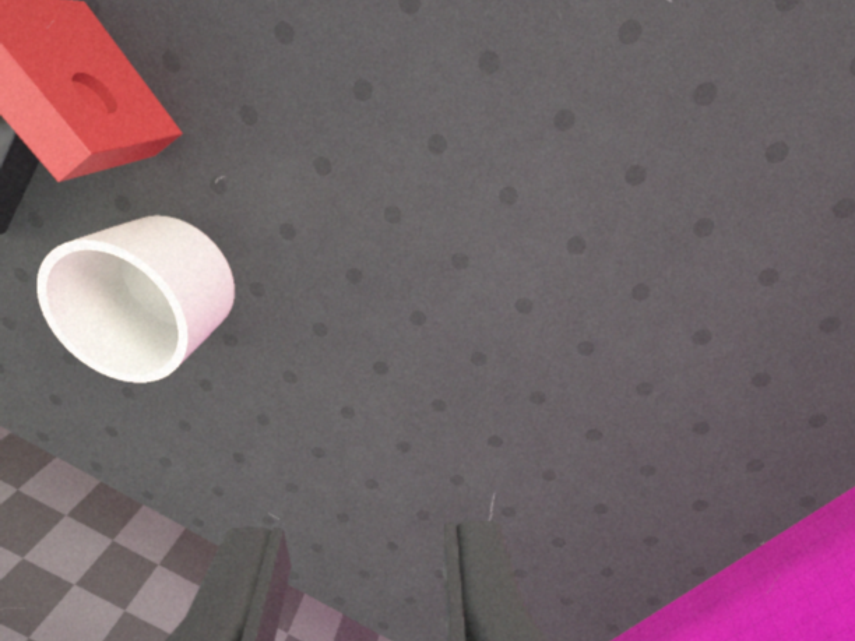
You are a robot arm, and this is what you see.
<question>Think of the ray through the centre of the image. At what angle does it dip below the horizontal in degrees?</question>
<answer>62</answer>
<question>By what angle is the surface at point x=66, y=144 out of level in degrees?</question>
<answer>0</answer>
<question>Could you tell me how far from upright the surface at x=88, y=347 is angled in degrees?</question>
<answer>3</answer>
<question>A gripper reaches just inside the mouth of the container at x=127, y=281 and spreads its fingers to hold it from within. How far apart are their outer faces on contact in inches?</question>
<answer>2.8</answer>
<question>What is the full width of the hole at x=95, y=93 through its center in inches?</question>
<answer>0.8</answer>
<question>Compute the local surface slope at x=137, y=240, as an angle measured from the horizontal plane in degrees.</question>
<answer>87</answer>
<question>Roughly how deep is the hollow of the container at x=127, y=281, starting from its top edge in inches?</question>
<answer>2.0</answer>
